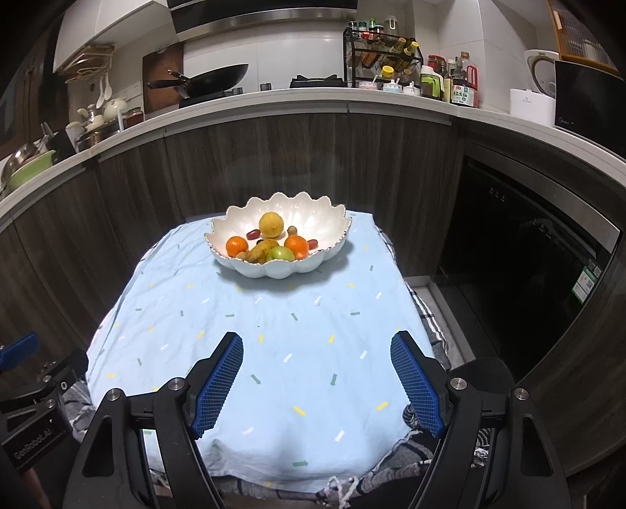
Question: For pixel x=468, y=99 and pixel x=224, y=277, whose distance to the camera is larger? Answer in a sentence.
Answer: Pixel x=468, y=99 is further.

Question: Pixel x=328, y=70 is how far from the camera? Answer in a sentence.
Answer: It's 0.901 m away.

Question: Does the camera see pixel x=315, y=453 at a greater distance than pixel x=220, y=185? Return a boolean.
Answer: False

Question: Compute the depth of pixel x=383, y=130 in camera coordinates. Answer in a sentence.
Answer: I'd say 0.632 m.

Question: How far away from the viewer does pixel x=163, y=128 sit? Tell me briefly.
Answer: 0.560 m, roughly.

